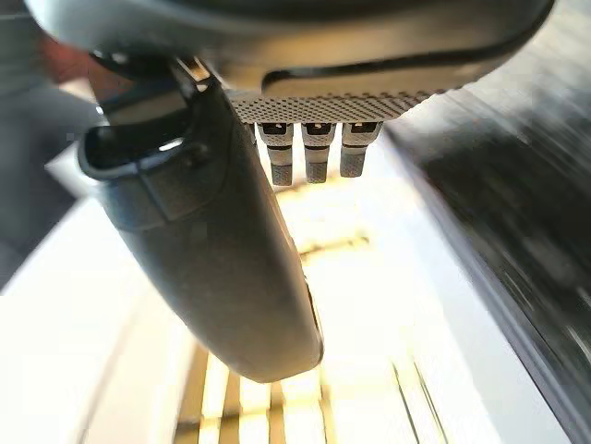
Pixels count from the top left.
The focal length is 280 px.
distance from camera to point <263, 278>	0.069 meters
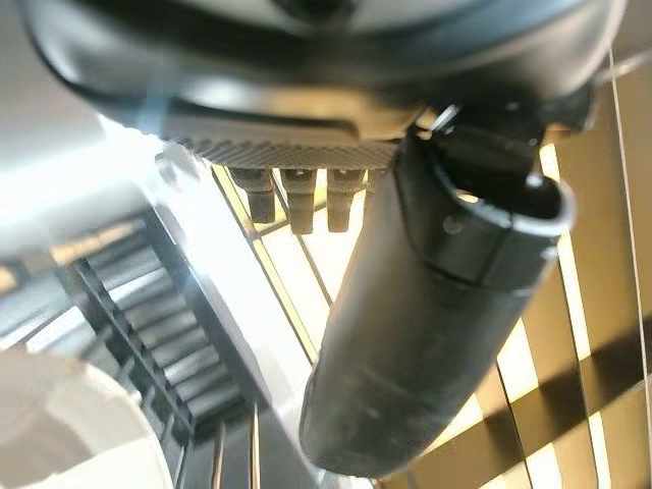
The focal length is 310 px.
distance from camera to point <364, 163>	0.076 meters
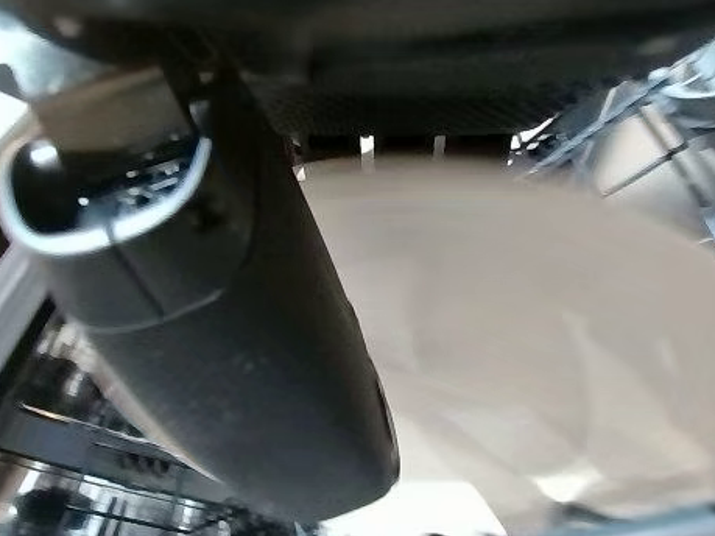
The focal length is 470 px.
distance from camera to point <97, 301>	0.061 meters
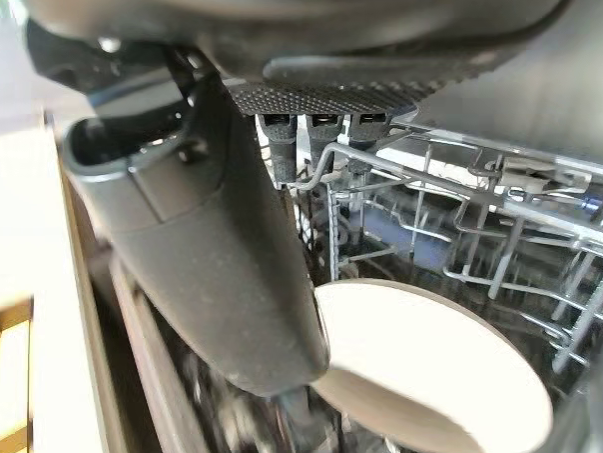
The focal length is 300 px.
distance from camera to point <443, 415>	0.263 meters
